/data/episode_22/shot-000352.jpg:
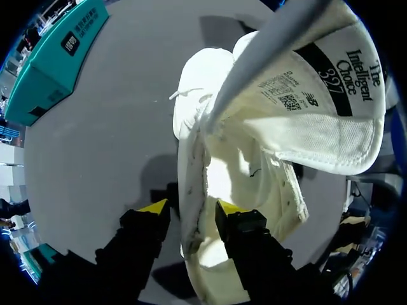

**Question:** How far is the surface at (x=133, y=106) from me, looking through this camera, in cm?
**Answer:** about 17.0cm

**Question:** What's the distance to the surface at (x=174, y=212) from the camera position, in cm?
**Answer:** about 16.0cm

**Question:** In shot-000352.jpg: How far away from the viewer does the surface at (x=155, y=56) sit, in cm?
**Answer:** about 18.0cm

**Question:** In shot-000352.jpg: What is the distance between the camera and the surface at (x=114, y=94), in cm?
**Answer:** about 17.1cm

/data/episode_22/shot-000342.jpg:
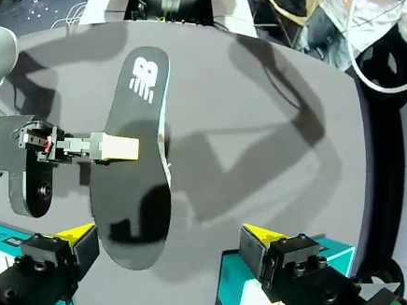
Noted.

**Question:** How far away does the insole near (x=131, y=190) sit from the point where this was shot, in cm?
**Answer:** about 19.3cm

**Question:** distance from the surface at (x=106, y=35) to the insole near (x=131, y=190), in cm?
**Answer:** about 47.4cm

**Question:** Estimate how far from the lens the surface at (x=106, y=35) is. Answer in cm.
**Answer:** about 42.9cm

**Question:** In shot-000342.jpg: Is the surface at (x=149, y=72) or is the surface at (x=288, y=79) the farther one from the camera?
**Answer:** the surface at (x=288, y=79)

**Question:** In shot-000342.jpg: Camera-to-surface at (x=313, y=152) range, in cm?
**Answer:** about 53.8cm

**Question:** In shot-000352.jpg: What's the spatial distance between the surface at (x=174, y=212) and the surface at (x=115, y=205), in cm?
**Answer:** about 8.9cm

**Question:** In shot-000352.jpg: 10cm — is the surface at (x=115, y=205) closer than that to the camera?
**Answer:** nope

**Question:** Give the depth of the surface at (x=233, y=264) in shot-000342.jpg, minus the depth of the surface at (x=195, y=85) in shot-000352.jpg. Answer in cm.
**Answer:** 22.0cm

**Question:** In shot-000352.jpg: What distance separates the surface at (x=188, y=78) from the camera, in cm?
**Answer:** about 17.3cm

